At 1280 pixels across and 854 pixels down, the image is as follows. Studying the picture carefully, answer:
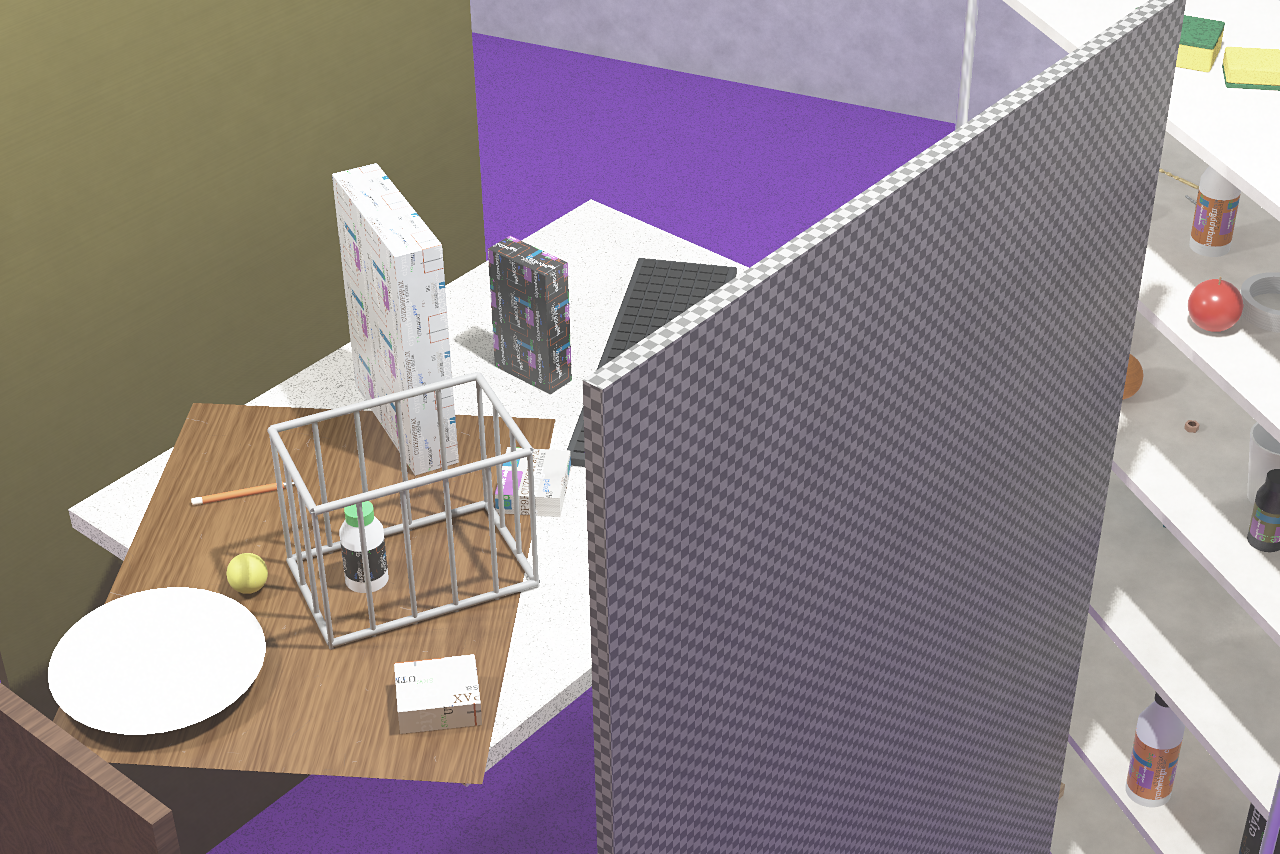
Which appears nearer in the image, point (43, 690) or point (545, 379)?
point (545, 379)

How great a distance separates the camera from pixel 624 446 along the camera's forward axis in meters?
1.61

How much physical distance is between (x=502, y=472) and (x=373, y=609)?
0.869 feet

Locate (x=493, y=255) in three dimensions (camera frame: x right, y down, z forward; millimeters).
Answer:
(-171, -201, 2426)

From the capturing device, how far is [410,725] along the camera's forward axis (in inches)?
79.61

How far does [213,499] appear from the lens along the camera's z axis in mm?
2317

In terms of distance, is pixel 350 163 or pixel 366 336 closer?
pixel 366 336

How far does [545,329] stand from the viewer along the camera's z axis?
7.959 feet

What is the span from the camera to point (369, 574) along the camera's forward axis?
2.09 m

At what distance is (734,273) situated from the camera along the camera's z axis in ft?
8.76

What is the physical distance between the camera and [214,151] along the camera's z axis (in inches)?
101.71

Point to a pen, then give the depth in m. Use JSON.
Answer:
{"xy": [236, 493], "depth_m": 2.323}

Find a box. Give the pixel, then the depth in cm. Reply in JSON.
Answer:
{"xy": [396, 311], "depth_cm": 223.5}

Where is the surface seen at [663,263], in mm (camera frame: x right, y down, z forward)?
(30, -211, 2683)

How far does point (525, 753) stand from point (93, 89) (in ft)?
4.41

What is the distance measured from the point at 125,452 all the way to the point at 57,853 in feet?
3.02

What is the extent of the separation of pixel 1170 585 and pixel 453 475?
47.18 inches

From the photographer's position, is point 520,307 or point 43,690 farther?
point 43,690

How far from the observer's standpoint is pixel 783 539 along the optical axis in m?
1.88
